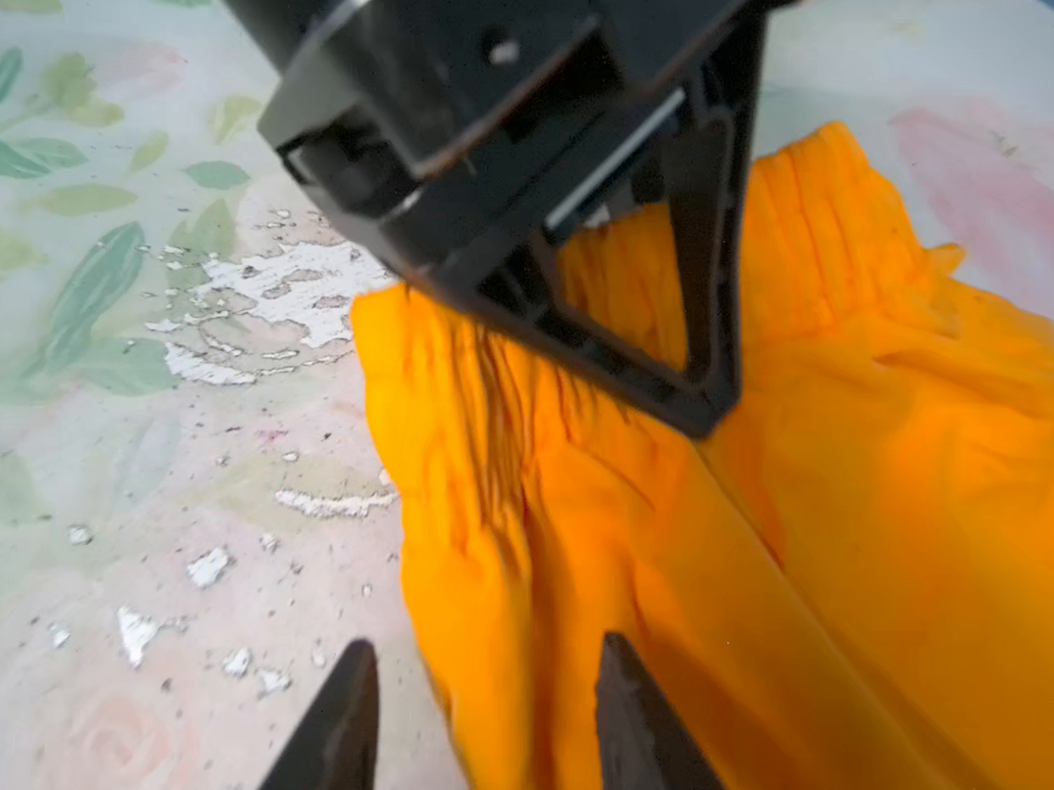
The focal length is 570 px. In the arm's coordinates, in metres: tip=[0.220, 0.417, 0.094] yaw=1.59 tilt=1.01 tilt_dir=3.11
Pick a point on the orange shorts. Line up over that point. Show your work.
Orange shorts: at (885, 510)
Going straight down, the gripper lands at: (453, 673)
Error right in the picture ≈ 0.123 m
Error up in the picture ≈ 0.036 m
Picture right, in the arm's axes = (cos(yaw), sin(yaw)) = (cos(1.59), sin(1.59)) = (-0.019, 1.000)
Picture up, in the arm's axes = (-sin(yaw), cos(yaw)) = (-1.000, -0.019)
Move = error right * picture right + error up * picture up = 0.123 * (-0.019, 1.000) + 0.036 * (-1.000, -0.019) = (-0.038, 0.122) m
Target = tip + move = (0.220, 0.417) + (-0.038, 0.122) = (0.182, 0.539) m
Distance to move = sqrt((-0.038)^2 + 0.122^2) = 0.128 m
Already lined up (within 0.02 m)? 0.128 >= 0.02, so no
